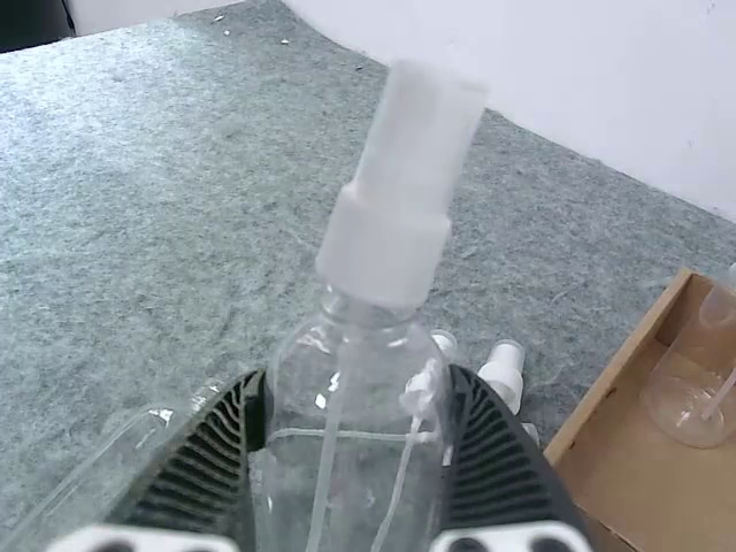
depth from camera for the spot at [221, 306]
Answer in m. 0.308 m.
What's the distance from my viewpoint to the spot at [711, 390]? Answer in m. 0.303 m.
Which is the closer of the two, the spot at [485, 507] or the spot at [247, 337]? The spot at [485, 507].
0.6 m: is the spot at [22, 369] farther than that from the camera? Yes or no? No.
